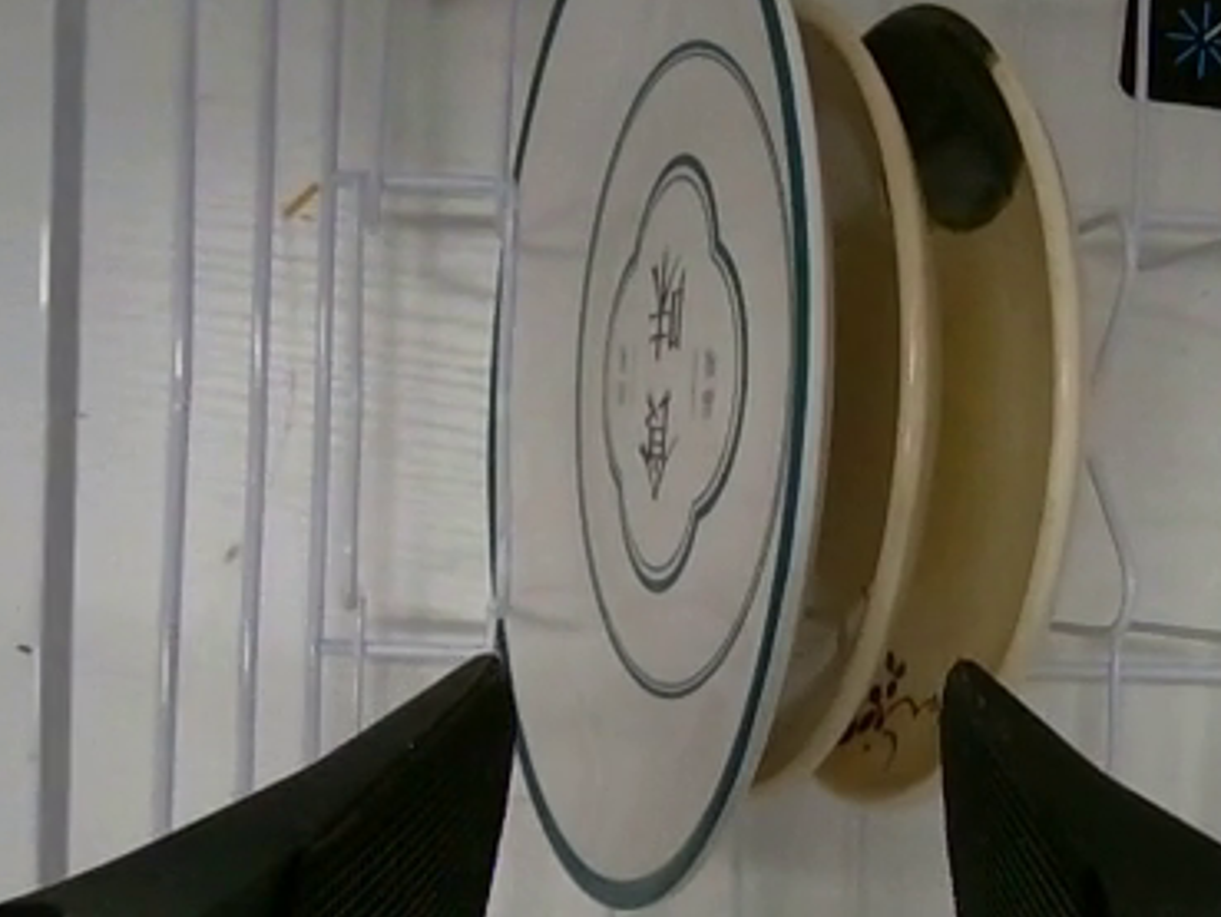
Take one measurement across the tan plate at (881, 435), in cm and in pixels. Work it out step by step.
True size ≈ 10.2 cm
Edges: (841, 733), (873, 65)
Size in the image = √((873 - 841)² + (733 - 65)²) = 669 px
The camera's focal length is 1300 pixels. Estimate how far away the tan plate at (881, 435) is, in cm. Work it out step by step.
Depth = focal length × true size / size in the image = 1300 × 10.2 / 669 = 19.8 cm
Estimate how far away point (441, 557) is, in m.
0.328
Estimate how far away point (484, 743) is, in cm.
13.5
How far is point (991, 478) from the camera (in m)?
0.205
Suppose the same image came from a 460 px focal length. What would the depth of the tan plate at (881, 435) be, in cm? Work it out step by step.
Depth = focal length × true size / size in the image = 460 × 10.2 / 669 = 7.0 cm
